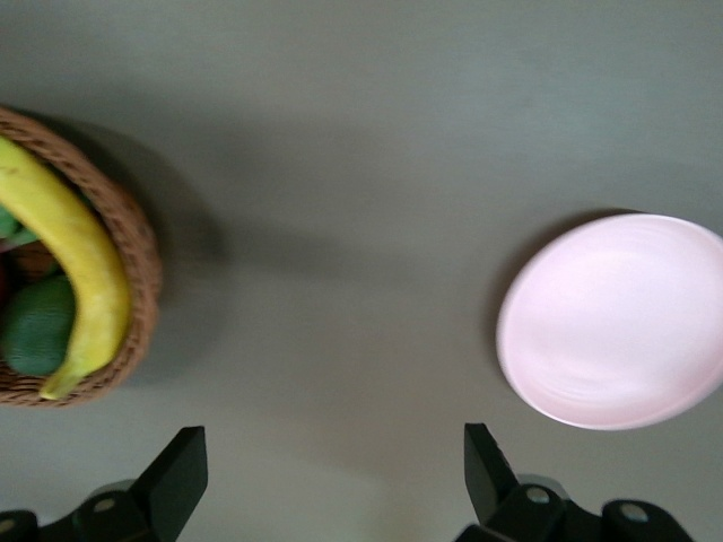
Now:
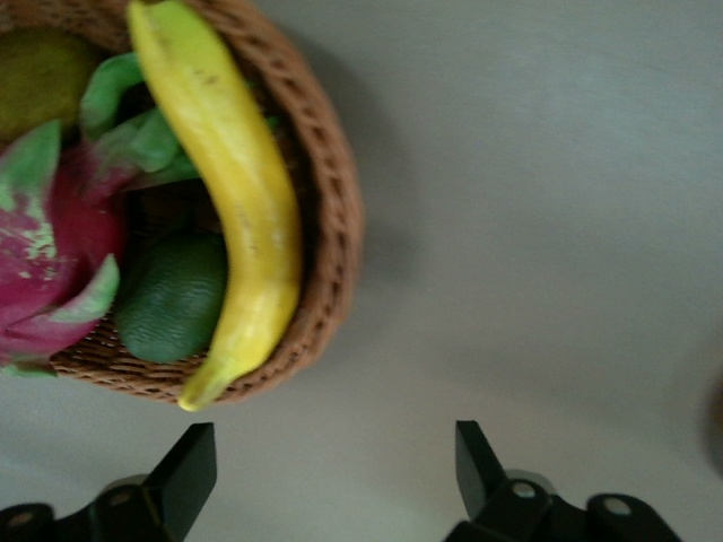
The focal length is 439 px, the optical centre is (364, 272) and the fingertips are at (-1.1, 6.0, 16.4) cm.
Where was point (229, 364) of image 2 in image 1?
[80, 363]
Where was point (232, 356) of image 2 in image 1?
[81, 356]
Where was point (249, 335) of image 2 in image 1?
[91, 339]
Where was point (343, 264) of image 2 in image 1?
[139, 277]
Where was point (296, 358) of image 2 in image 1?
[133, 351]
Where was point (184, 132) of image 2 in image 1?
[7, 207]
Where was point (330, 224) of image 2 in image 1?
[122, 251]
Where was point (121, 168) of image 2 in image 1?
out of view
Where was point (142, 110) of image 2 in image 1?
out of view
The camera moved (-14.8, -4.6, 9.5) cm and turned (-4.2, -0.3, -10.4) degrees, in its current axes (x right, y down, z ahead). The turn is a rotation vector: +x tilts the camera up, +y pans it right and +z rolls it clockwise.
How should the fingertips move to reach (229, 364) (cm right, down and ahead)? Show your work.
Match in image 1: (80, 363)
Lens distortion: small
With the camera's turn undone = (80, 363) rotated by (4.2, 0.3, 10.4) degrees = (77, 278)
Disparity in x = 77 - 229 = -152 px
Pixels from centre = 77 - 364 = -287 px
Depth = (focal length * move right - pixels from centre * move ahead) / disparity = (439 * (-14.8) - (-287) * 9.5) / (-152) = (-6497.2 - (-2726.5)) / (-152) = -3770.7 / (-152) = 24.8 cm
Right of the camera = (x - centre x) * depth / focal length = (229 - 364) * 24.8 / 439 = -7.6 cm
Down from the camera = (y - centre y) * depth / focal length = (364 - 272) * 24.8 / 439 = 5.2 cm
Offset = (right, down, depth) - fingertips = (-7.6, 5.2, 24.8) - (-1.1, 6.0, 16.4) = (-6.5, -0.8, 8.4) cm
Between the fingers? no
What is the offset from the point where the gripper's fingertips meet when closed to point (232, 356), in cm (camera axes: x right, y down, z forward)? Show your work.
Match in image 1: (81, 356)
Lens distortion: small
With the camera's turn undone = (81, 356) rotated by (4.2, 0.3, 10.4) degrees = (79, 272)
Disparity in x = 79 - 232 = -153 px
Pixels from centre = 79 - 364 = -285 px
Depth = (focal length * move right - pixels from centre * move ahead) / disparity = (439 * (-14.8) - (-285) * 9.5) / (-153) = (-6497.2 - (-2707.5)) / (-153) = -3789.7 / (-153) = 24.8 cm
Right of the camera = (x - centre x) * depth / focal length = (232 - 364) * 24.8 / 439 = -7.5 cm
Down from the camera = (y - centre y) * depth / focal length = (356 - 272) * 24.8 / 439 = 4.7 cm
Offset = (right, down, depth) - fingertips = (-7.5, 4.7, 24.8) - (-1.1, 6.0, 16.4) = (-6.4, -1.3, 8.4) cm
Between the fingers? no
